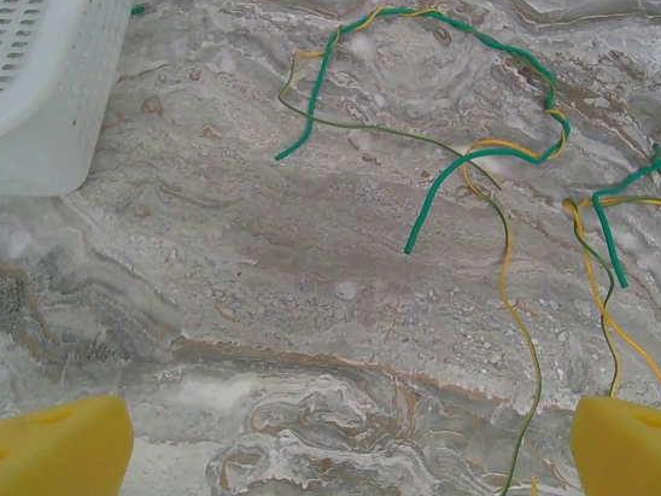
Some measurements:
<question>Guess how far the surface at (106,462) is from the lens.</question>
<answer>About 8.8 centimetres</answer>
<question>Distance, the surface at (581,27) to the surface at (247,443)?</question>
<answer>About 34.5 centimetres</answer>
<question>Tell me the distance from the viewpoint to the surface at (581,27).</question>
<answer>About 32.6 centimetres</answer>
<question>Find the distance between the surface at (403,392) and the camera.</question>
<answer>About 22.8 centimetres</answer>
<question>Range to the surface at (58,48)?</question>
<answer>About 17.3 centimetres</answer>
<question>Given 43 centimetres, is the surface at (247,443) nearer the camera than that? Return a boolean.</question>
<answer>True</answer>
